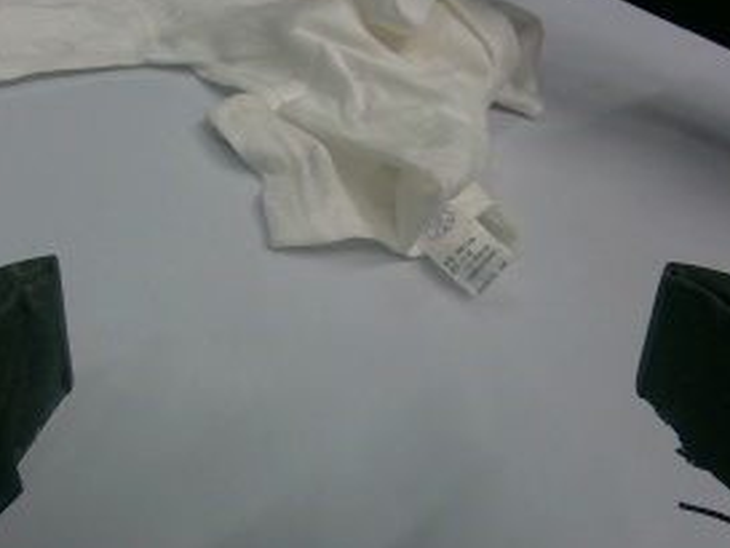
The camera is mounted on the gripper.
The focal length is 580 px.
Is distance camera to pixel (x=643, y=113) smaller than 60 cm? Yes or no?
Yes
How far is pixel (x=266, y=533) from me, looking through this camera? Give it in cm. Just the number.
13.4
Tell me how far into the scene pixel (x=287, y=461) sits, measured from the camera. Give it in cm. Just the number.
14.7
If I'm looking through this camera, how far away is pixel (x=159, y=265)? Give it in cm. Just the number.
18.0
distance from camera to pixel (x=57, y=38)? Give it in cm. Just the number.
25.7
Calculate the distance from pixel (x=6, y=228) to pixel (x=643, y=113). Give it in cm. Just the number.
35.7
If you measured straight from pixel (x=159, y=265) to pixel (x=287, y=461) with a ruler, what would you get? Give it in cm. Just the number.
7.6
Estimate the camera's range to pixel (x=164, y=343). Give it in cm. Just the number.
16.1
